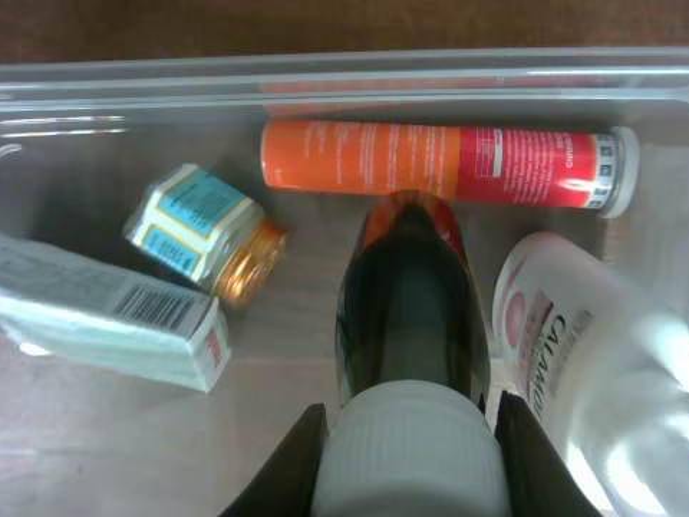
Query: How far back from the lens is point (388, 161)?
A) 0.171 metres
B) 0.112 metres
Result: A
Query: distance point (277, 411) and point (626, 463)
A) 0.177 metres
B) 0.105 metres
Result: A
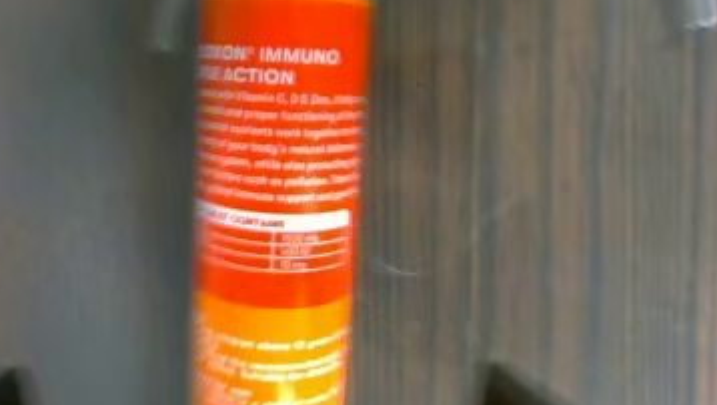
Query: How far back from the lens is point (539, 49)?
A) 0.054 metres
B) 0.083 metres
C) 0.127 metres
Result: C
Query: distance point (275, 269) and point (707, 291)
A) 0.059 metres
B) 0.084 metres
Result: B
